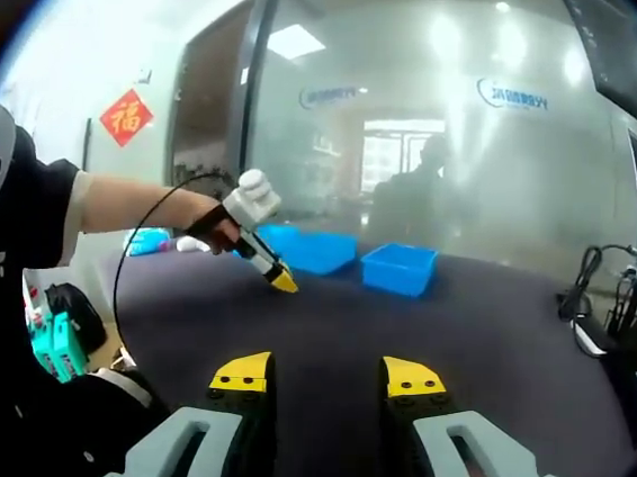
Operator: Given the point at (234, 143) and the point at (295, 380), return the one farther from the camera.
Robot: the point at (234, 143)
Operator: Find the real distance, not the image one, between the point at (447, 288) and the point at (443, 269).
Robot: ~12.9 cm
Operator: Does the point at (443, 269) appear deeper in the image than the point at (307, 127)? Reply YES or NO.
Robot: NO
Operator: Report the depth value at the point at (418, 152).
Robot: ~64.5 cm
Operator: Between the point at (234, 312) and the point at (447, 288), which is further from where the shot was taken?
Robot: the point at (447, 288)
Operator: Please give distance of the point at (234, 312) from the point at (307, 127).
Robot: ~74.1 cm
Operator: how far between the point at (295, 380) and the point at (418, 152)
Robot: ~68.1 cm
